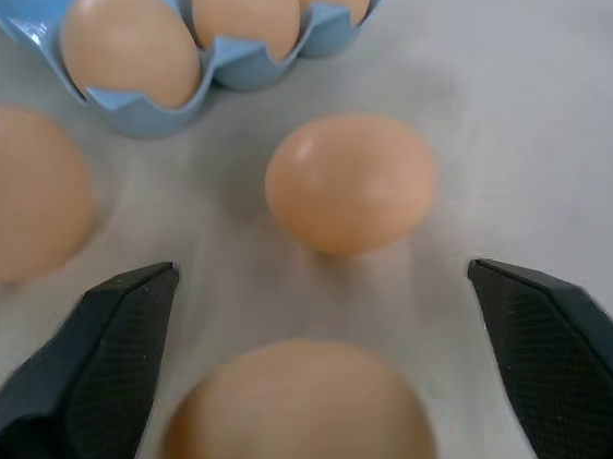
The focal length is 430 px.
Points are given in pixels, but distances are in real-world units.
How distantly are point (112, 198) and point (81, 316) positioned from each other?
80mm

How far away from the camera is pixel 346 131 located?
0.371 feet

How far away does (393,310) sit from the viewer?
0.119m

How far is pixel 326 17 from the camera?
0.164 metres

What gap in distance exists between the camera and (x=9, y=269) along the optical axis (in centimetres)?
10.3

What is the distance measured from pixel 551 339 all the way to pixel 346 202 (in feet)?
0.178

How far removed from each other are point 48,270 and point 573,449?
0.125 meters

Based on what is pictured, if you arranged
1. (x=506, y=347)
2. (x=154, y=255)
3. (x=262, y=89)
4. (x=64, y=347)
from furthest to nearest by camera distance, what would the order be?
(x=262, y=89)
(x=154, y=255)
(x=506, y=347)
(x=64, y=347)

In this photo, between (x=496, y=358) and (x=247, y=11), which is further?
(x=247, y=11)

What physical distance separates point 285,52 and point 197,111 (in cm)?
4.0

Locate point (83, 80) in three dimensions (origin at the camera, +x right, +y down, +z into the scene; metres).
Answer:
(-0.068, -0.045, 0.130)

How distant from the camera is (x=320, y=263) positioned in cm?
12.7

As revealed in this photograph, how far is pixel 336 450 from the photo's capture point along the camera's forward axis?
0.068 m

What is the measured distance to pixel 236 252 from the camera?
129 millimetres

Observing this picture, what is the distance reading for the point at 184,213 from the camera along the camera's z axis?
0.451 feet

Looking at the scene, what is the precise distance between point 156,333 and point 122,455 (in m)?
0.023

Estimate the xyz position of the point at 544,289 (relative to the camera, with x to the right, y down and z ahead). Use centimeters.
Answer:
(4.2, 1.1, 7.5)

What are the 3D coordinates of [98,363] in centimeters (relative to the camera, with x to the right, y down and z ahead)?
(-3.0, 2.0, 6.2)

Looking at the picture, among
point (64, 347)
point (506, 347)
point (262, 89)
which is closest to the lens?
point (64, 347)

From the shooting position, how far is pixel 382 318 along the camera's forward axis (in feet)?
0.383

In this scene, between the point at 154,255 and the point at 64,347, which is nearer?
the point at 64,347

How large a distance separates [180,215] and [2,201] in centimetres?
5.0

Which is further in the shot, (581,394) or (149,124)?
(149,124)
